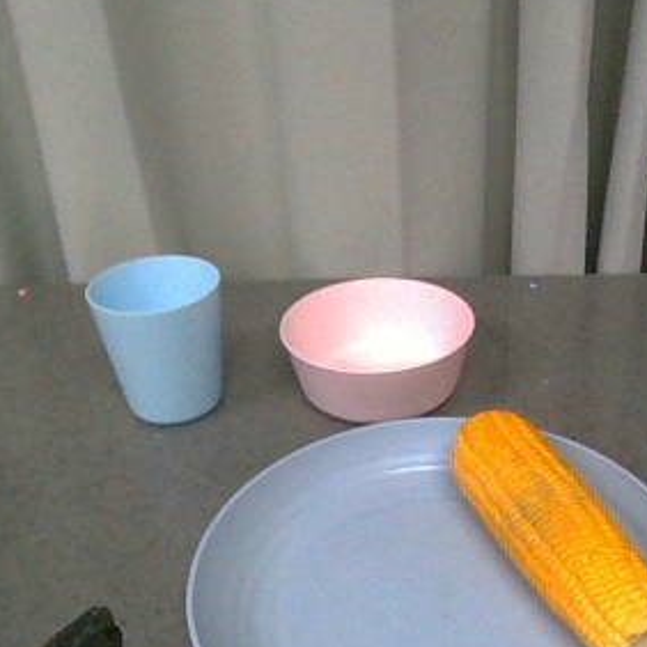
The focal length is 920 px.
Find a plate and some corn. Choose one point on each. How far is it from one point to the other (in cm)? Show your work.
Plate: pixel (354, 632), depth ~ 40.6 cm
Corn: pixel (563, 535), depth ~ 39.7 cm
Gap across the image ~ 10.1 cm
Depth gap = 40.6 - 39.7 = 0.9 cm
Distance = sqrt(gap across the image**2 + depth gap**2) = sqrt(10.1**2 + 0.9**2) = 10.1 cm
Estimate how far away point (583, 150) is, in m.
0.664
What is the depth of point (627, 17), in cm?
62.4
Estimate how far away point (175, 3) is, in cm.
63.3
